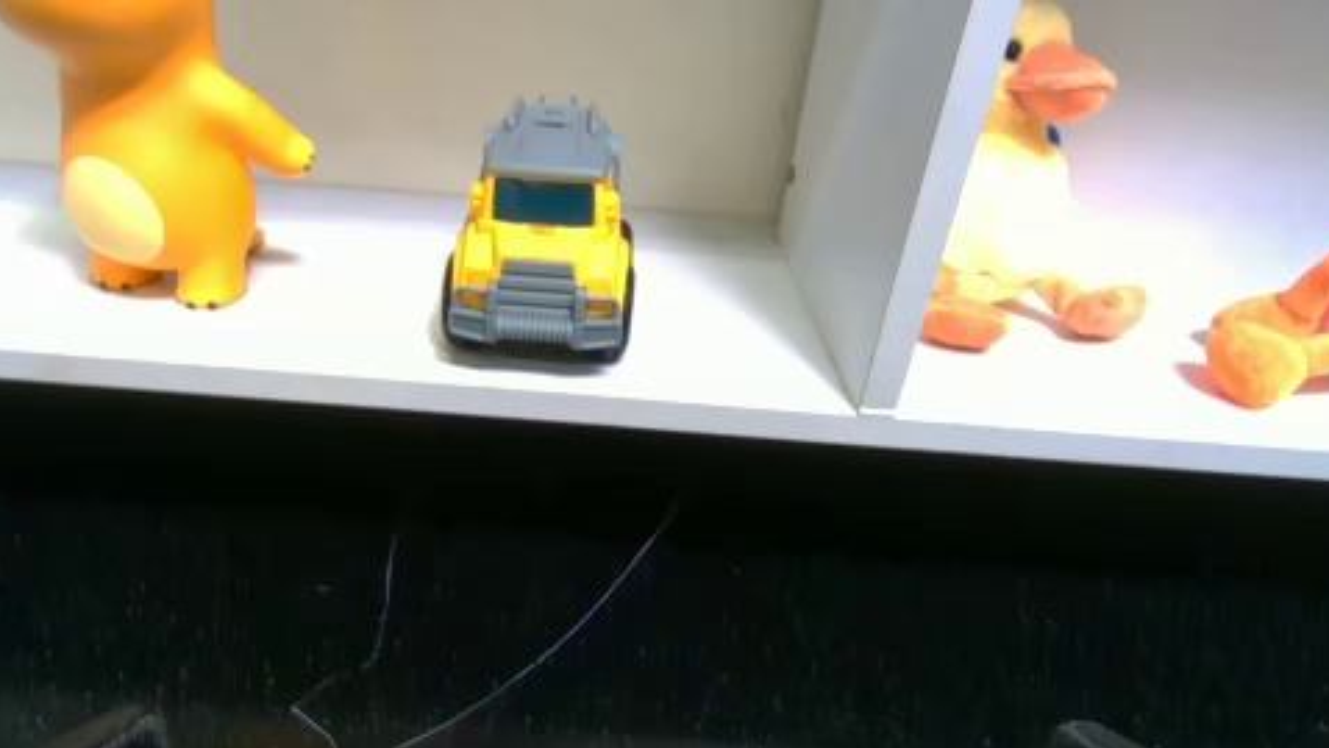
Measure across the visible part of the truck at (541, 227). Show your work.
Real span ≈ 5.3 cm
Edges: (467, 220), (633, 236)
Apparent span = √((633 − 467)² + (236 − 220)²) = 167 px
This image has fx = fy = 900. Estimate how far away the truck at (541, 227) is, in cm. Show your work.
Distance = focal length × real span / apparent span = 900 × 5.3 / 167 = 28.6 cm
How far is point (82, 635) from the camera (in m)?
0.318
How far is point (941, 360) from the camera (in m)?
0.327
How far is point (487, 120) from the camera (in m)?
0.429
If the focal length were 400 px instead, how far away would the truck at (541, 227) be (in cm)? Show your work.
Distance = focal length × real span / apparent span = 400 × 5.3 / 167 = 12.7 cm
